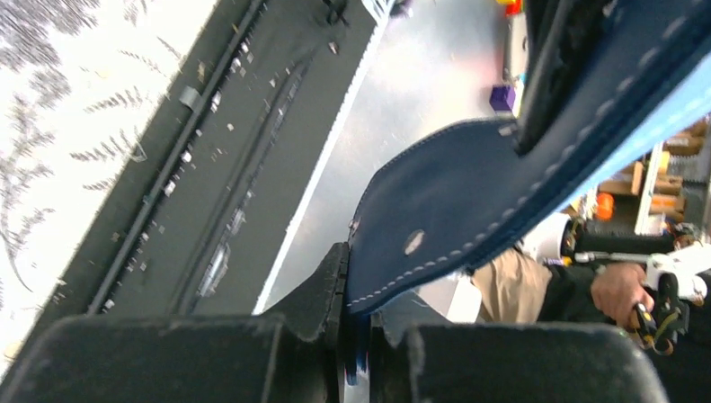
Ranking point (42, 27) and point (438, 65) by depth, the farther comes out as point (438, 65).
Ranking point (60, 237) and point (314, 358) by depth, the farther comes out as point (60, 237).
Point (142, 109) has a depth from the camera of 263 millimetres.
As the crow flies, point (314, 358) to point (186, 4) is 297 millimetres.
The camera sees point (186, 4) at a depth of 275 millimetres.
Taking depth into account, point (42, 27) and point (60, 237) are 122 millimetres apart.
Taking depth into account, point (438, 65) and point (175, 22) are 360 millimetres apart.
